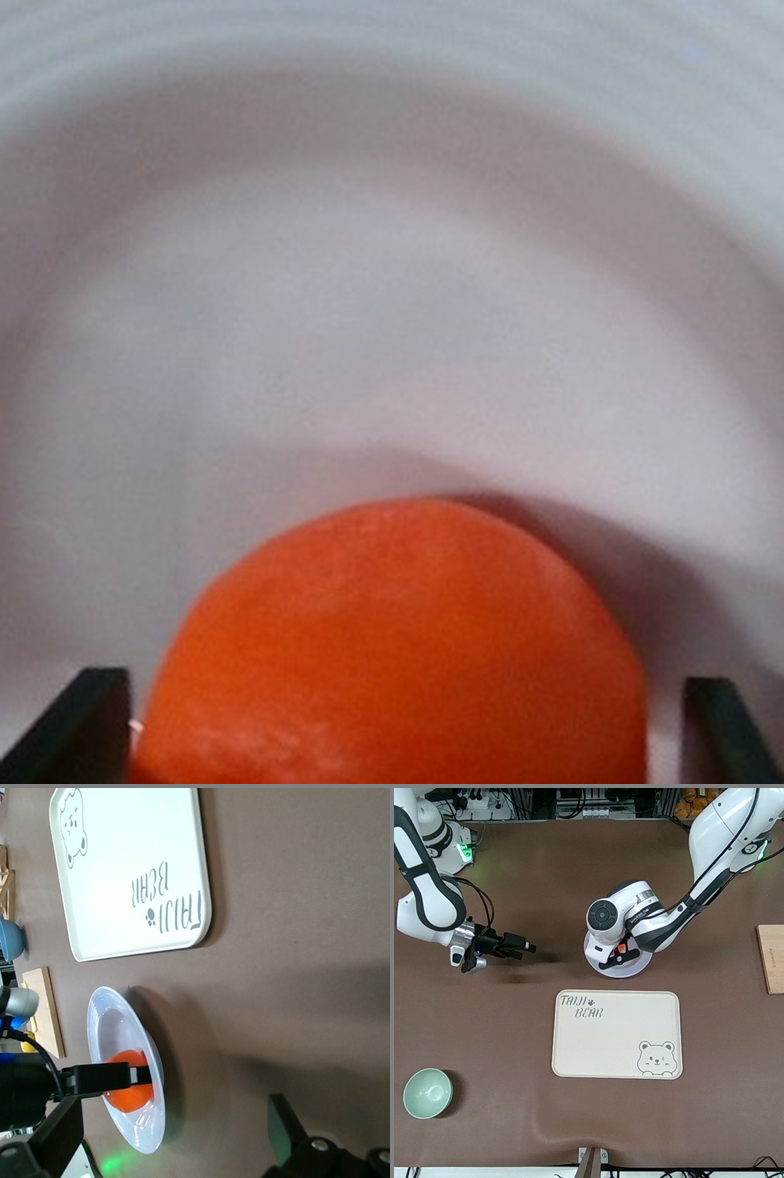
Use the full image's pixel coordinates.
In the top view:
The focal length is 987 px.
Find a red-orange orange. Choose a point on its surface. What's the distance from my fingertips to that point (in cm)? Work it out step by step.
Where the fingertips would meet: at (407, 735), depth ~ 16.4 cm
Red-orange orange: at (389, 721), depth ~ 11.7 cm
Ahead = object depth - fingertip depth = 11.7 - 16.4 = -4.7 cm
Right of the fingertips ~ 0.1 cm
Down from the fingertips ~ -2.0 cm
Distance = sqrt(ahead**2 + right**2 + down**2) = sqrt((-4.7)**2 + 0.1**2 + (-2.0)**2) = 5.1 cm
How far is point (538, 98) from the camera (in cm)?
10.6
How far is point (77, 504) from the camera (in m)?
0.16
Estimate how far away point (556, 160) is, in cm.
11.4
